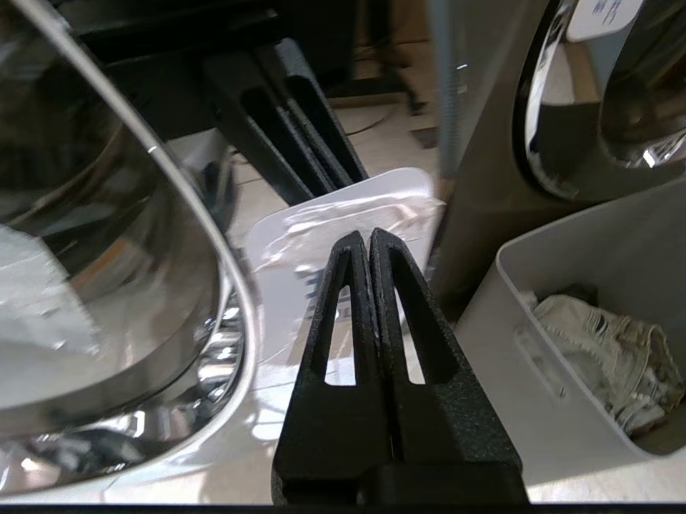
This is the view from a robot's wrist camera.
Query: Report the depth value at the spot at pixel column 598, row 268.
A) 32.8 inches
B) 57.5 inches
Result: A
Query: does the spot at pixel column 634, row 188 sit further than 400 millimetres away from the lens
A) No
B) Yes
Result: B
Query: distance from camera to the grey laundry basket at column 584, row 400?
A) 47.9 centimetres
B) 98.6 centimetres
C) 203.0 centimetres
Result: A
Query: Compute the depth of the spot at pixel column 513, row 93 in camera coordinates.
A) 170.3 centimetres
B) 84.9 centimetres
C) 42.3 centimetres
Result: C
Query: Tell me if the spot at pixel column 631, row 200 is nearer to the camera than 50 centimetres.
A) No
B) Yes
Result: A
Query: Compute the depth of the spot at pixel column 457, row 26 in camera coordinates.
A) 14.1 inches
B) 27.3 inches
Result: A
